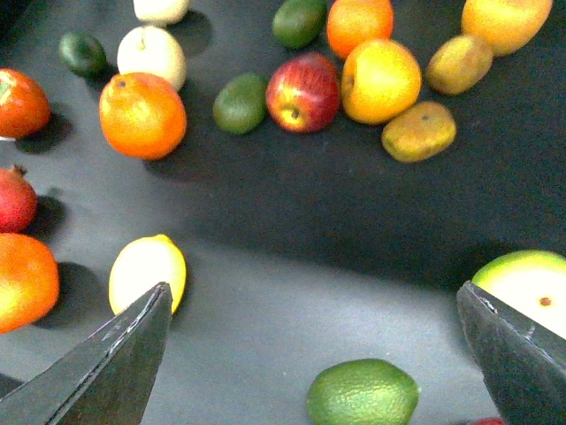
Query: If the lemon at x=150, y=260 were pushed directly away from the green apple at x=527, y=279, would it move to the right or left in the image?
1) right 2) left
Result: 2
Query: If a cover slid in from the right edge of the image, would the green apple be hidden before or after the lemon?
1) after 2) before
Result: 2
